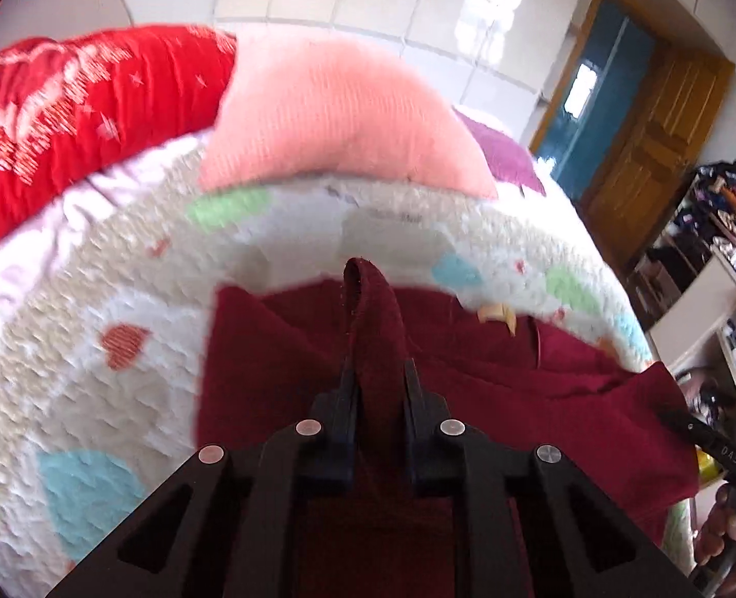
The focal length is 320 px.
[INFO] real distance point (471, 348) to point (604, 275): 367 mm
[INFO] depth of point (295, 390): 172 mm
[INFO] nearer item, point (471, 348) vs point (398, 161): point (471, 348)
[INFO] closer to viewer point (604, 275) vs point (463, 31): point (604, 275)
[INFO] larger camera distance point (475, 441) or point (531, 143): point (531, 143)
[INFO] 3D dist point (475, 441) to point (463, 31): 1949 mm
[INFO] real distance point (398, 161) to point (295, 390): 318 mm
